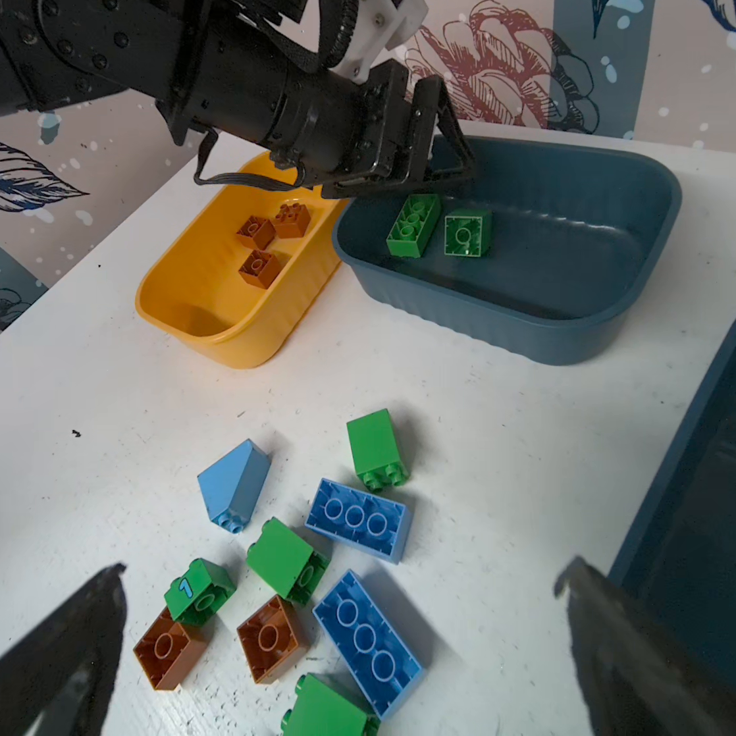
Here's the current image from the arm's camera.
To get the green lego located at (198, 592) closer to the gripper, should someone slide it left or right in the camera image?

right

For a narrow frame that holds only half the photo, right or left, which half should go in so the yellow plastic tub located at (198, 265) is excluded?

right

